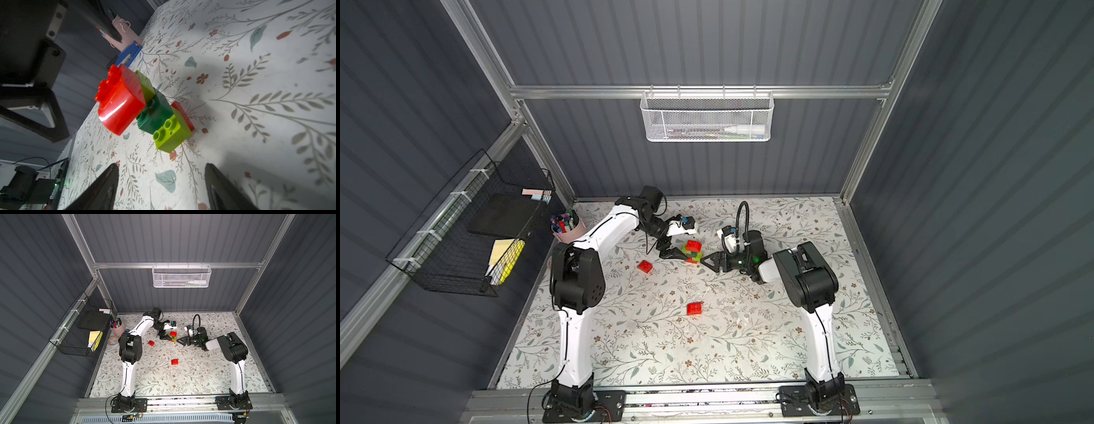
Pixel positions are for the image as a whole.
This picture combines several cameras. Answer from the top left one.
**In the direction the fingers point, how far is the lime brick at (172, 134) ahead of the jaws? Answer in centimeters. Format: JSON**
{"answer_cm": 1.9}

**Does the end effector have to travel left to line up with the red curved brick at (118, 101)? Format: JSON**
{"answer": true}

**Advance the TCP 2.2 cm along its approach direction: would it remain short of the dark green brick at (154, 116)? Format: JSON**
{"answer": true}

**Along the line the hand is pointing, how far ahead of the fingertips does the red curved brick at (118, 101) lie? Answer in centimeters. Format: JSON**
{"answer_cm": 0.8}

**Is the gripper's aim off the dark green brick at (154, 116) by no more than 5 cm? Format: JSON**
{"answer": true}

